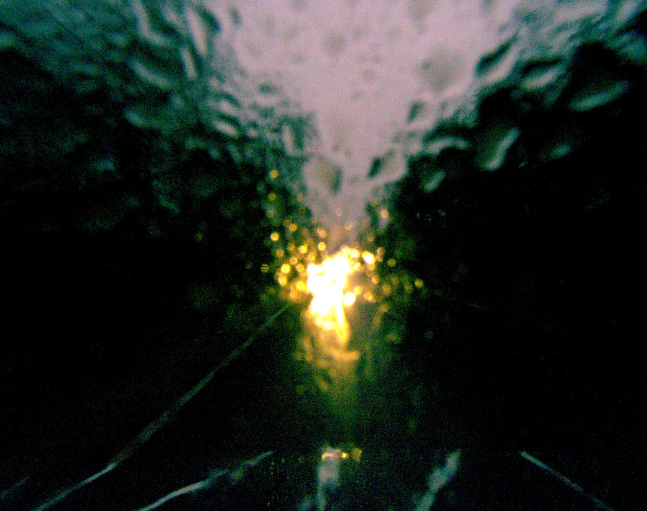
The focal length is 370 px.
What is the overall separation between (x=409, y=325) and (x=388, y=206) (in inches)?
2314

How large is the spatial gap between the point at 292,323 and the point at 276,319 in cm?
106

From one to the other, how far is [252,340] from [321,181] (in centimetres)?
2964

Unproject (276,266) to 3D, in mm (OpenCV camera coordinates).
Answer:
(-7122, 1661, 56156)

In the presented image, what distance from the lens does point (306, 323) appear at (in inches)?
399

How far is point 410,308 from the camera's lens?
12.9m

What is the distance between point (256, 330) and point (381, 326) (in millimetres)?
3201

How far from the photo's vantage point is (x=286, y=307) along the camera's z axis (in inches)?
550

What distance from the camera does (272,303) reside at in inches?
647

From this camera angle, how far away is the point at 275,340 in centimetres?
804

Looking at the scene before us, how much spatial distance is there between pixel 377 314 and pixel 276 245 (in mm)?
43778

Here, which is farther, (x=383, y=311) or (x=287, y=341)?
(x=383, y=311)

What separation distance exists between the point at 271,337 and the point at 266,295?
4.54 ft

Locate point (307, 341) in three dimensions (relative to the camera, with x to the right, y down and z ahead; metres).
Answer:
(-0.34, 1.80, 7.72)

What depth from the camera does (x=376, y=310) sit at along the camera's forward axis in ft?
39.6

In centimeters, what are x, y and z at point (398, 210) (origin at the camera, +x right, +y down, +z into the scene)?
(1424, -856, 7011)

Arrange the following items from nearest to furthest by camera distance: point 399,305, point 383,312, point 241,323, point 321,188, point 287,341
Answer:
1. point 287,341
2. point 241,323
3. point 383,312
4. point 399,305
5. point 321,188

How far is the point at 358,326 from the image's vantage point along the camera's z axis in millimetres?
9372

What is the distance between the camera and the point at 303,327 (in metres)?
9.53

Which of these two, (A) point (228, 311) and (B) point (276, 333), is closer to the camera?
(B) point (276, 333)

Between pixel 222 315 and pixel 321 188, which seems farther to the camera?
pixel 321 188

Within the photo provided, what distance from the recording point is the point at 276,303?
51.9ft

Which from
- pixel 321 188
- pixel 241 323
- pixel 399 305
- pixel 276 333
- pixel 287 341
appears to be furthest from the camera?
pixel 321 188
